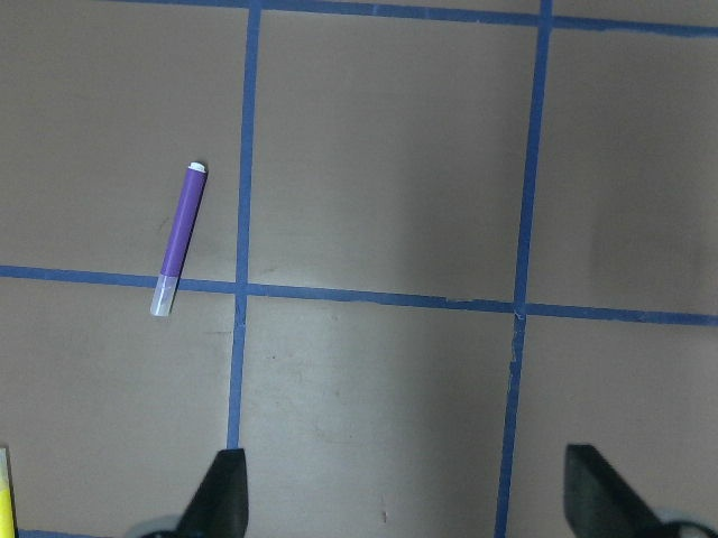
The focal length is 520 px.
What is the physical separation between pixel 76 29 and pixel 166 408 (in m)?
0.330

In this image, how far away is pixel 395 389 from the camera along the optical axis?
1.480 feet

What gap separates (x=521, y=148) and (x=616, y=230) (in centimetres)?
10.6

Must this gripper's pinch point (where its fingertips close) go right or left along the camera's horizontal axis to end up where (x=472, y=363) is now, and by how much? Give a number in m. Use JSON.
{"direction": "right", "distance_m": 0.083}

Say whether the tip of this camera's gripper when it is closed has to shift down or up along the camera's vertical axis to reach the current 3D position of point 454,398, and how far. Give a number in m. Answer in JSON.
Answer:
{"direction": "down", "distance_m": 0.053}

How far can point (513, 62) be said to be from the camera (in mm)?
429

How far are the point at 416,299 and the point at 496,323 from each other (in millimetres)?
71

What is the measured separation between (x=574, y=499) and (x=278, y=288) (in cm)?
33.7

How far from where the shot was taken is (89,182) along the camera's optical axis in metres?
0.442

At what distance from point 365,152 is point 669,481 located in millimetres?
389

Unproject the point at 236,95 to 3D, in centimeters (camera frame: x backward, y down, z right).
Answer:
(-43.5, -14.7, -10.5)

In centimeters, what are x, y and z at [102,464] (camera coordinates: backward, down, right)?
(-46.0, 17.2, -22.9)

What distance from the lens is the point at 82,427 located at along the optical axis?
1.501ft

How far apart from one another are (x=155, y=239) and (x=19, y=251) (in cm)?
11.9

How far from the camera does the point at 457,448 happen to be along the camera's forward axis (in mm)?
454

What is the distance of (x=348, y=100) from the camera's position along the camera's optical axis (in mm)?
434

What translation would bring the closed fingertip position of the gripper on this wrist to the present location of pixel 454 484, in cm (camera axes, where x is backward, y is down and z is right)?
(-29.6, 13.0, 6.9)

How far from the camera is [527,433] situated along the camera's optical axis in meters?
0.452

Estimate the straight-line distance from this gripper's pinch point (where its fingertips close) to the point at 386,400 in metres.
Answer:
0.297

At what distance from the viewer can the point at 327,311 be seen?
1.466 feet

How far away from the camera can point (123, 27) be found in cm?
43.2

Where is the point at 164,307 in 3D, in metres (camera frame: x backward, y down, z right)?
(-0.441, 0.031, -0.168)
